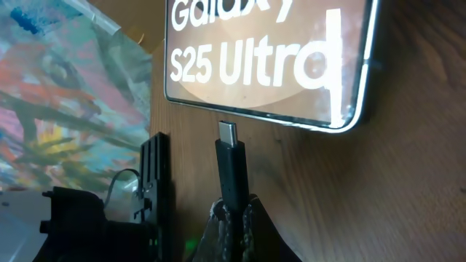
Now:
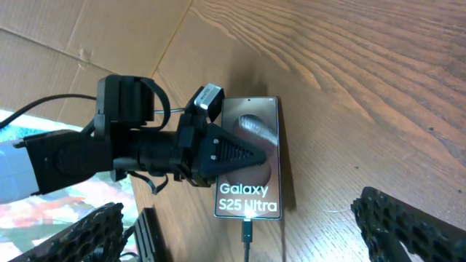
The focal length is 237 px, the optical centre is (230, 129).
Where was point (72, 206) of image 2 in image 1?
[80, 102]
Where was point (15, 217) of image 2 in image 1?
[24, 89]
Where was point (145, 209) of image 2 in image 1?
[160, 133]
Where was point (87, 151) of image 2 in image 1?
moved
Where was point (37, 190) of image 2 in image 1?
moved
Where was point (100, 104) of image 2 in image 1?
moved
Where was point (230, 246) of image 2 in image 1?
hidden
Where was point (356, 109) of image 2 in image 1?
out of view
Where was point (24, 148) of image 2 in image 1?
moved
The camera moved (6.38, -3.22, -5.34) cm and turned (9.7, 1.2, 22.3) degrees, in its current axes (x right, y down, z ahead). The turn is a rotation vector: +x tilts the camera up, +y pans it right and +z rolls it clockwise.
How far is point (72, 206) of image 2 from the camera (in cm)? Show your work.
In image 1: (80, 102)
Lens distortion: small
With the camera's turn undone = (80, 102) rotated by (-9.7, -1.2, -22.3) degrees = (79, 203)
Disparity in x = 79 - 72 = 7 px, too small to triangulate
Depth by eye ~ 86.8 cm
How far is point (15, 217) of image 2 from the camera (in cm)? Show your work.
In image 1: (24, 89)
Lens distortion: small
With the camera's turn undone = (24, 89) rotated by (-9.7, -1.2, -22.3) degrees = (20, 213)
Disparity in x = 20 - 15 = 5 px, too small to triangulate
Depth by eye ~ 79.1 cm
